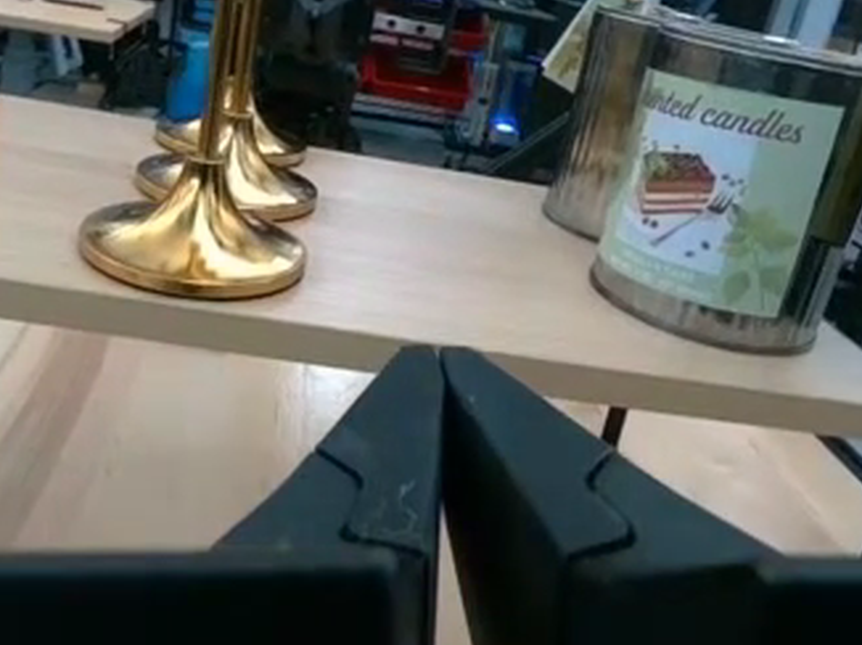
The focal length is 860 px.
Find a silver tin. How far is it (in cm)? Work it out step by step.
Position in the image: (741, 183)
Opposite edges: (700, 338), (785, 44)
Span in pixels = sqrt((785 - 700)^2 + (338 - 44)^2) = 306 px
Real span ≈ 9.1 cm
Depth = focal length * real span / span in pixels = 860 * 9.1 / 306 = 25.6 cm
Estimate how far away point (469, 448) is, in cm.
8.4
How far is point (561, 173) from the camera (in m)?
0.363
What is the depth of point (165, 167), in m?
0.316
